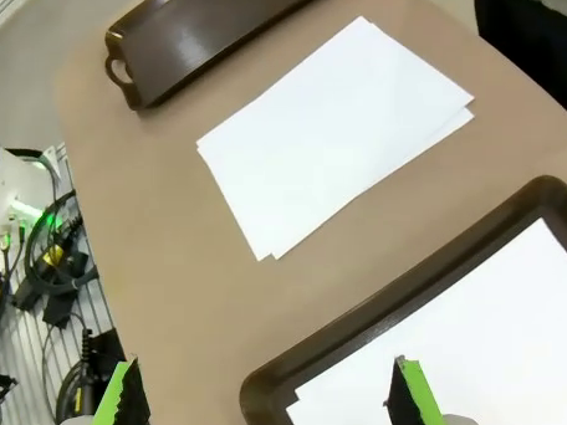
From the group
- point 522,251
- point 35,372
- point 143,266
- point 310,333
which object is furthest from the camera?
point 35,372

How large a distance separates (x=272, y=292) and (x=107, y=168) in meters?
0.354

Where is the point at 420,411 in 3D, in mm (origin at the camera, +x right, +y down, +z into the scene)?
(34, 48, 99)

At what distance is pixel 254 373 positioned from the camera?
42.0 cm

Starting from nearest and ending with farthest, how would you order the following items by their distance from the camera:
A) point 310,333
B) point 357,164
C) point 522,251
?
point 522,251 → point 310,333 → point 357,164

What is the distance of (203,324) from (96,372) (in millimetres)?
301

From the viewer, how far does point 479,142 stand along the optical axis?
1.511ft

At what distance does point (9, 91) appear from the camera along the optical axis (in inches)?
110.02

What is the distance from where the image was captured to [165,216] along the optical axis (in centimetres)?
57.4

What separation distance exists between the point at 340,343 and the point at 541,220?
0.238m

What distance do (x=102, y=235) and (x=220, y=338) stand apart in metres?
0.253

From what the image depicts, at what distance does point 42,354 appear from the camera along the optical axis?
2.434ft

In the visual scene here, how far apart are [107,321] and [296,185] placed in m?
0.434

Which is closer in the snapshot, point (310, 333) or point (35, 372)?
point (310, 333)

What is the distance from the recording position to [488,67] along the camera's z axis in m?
0.494

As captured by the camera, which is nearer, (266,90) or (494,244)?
(494,244)

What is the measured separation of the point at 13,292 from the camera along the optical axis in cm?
81.7

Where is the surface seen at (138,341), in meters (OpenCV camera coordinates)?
(-0.177, 0.157, 0.514)

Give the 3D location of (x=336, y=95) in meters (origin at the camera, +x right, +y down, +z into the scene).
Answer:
(0.067, -0.149, 0.554)

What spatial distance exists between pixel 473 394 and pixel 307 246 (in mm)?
231

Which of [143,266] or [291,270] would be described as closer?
[291,270]

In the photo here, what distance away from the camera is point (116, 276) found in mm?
567

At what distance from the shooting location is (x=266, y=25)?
2.094ft
